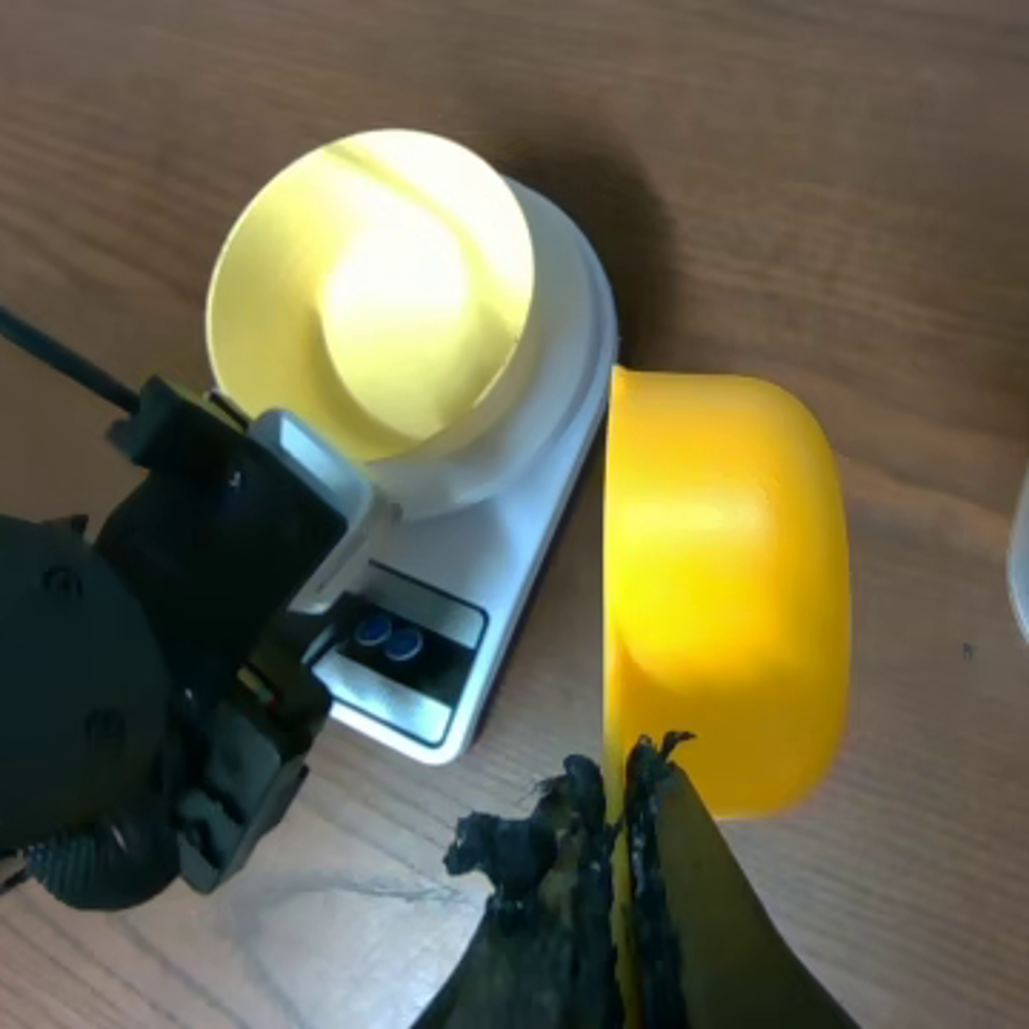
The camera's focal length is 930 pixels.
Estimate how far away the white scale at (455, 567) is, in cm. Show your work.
Actual size ~ 20.6 cm
Opposite edges: (369, 734), (572, 224)
Size in pixels = sqrt((572 - 369)**2 + (734 - 224)**2) = 549 px
Distance = focal length * actual size / size in pixels = 930 * 20.6 / 549 = 34.9 cm
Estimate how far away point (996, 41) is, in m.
0.364
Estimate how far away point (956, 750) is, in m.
0.317
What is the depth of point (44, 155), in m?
0.470
